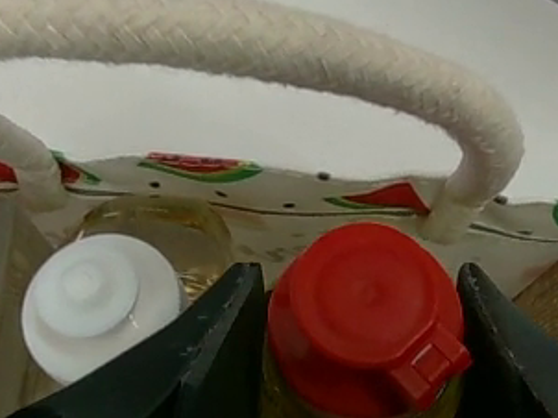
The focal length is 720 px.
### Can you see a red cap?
Yes.

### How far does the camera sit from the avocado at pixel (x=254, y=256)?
No avocado in view.

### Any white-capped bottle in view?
Yes.

